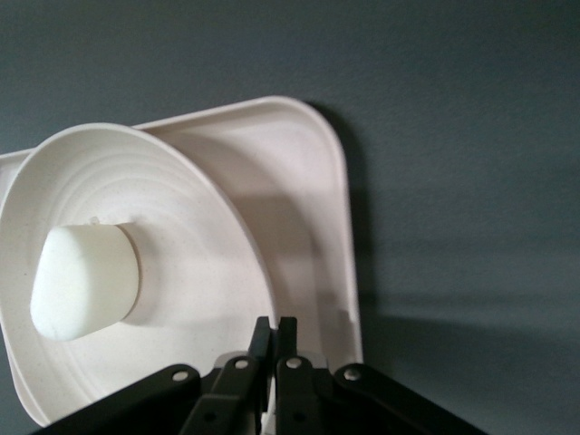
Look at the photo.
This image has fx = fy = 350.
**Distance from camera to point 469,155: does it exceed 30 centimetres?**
nope

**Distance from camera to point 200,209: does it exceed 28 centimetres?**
nope

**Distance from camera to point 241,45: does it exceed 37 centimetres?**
nope

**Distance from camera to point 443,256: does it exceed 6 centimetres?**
yep

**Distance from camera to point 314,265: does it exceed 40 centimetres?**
nope

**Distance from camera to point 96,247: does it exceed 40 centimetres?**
nope

